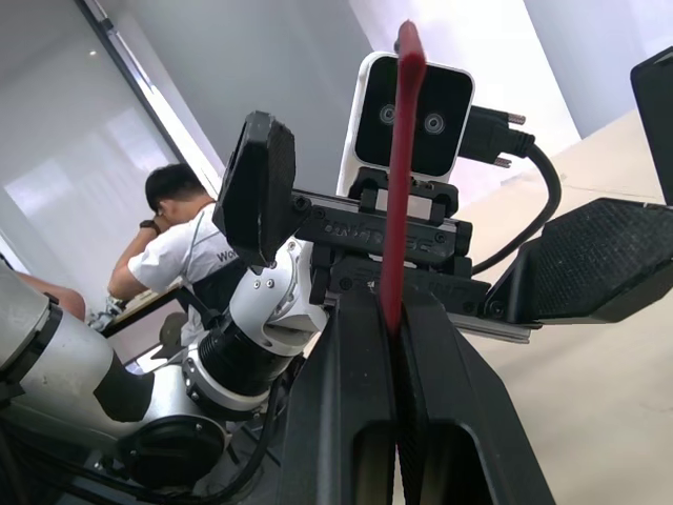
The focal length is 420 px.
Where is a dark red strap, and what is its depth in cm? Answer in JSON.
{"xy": [412, 58], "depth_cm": 5.9}
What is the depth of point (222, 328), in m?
0.266
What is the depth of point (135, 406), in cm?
26.2
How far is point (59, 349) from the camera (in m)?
0.228
